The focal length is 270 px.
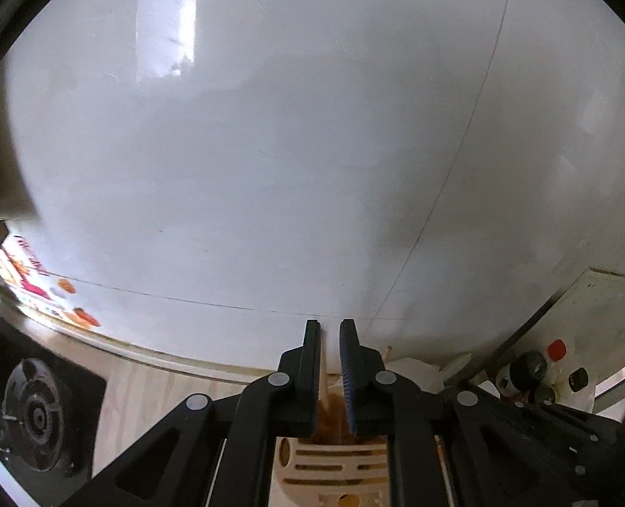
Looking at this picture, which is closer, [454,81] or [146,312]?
[454,81]

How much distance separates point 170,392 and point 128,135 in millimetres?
405

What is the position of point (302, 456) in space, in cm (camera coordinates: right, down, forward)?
(-1.1, 17.4, 17.8)

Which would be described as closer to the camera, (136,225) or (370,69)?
(370,69)

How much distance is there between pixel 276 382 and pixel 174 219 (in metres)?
0.14

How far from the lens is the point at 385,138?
0.396ft

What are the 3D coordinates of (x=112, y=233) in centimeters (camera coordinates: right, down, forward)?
(-16.7, -1.8, 17.3)

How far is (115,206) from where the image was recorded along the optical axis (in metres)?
0.15

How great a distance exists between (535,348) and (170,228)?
0.51 metres

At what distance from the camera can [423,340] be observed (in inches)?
11.17

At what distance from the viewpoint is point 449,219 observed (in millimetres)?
156

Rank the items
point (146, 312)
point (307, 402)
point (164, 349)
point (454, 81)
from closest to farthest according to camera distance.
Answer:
point (307, 402) → point (454, 81) → point (146, 312) → point (164, 349)

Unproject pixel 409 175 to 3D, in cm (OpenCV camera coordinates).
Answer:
(5.4, -4.4, 13.5)

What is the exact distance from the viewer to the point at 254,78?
0.329 ft

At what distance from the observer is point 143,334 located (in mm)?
315

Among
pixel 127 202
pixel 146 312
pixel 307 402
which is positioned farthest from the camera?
pixel 146 312

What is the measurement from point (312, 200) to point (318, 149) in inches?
1.28

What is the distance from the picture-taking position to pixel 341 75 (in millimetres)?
99

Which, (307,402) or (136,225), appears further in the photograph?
(136,225)

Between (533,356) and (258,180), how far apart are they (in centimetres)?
44.0

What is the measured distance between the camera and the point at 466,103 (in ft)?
0.33

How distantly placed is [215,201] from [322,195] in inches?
2.58

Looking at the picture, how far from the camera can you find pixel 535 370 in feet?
0.86
